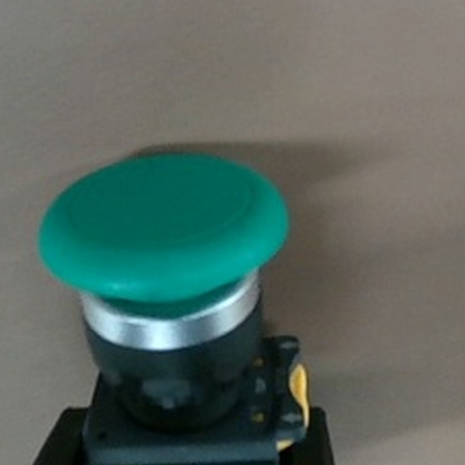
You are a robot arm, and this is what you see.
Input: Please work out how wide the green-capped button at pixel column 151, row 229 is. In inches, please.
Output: 1.4 in
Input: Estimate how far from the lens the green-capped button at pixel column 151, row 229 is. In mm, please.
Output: 117 mm
